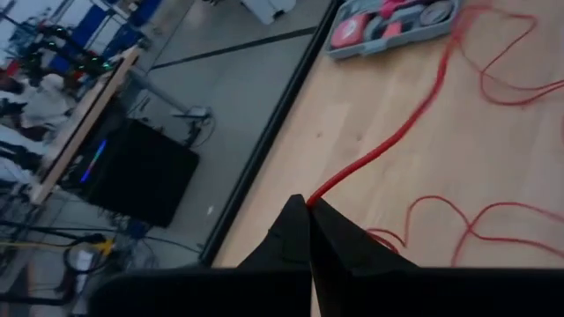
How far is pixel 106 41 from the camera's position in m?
4.54

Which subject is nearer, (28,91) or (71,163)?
(71,163)

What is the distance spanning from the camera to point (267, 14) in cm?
255.9

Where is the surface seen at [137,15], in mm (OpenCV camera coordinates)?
(-2475, -2457, 4764)

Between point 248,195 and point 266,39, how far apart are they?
2331 mm

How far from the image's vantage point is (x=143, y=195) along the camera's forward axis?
1922 millimetres

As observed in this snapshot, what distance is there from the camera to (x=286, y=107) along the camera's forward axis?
511 mm

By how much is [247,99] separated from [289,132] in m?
1.82

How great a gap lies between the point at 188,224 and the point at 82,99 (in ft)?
4.95

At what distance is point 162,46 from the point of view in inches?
183.28

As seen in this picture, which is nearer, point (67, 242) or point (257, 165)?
point (257, 165)

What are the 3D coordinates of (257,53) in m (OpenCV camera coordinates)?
(-0.229, -0.946, 2.499)

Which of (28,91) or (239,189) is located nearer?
(239,189)

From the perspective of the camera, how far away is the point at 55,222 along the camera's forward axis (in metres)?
3.01

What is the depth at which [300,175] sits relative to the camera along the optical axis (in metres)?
0.43

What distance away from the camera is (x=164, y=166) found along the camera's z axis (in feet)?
6.67

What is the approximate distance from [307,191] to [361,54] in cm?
23.6

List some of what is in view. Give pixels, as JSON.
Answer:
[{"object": "red wire", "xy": [319, 195]}]
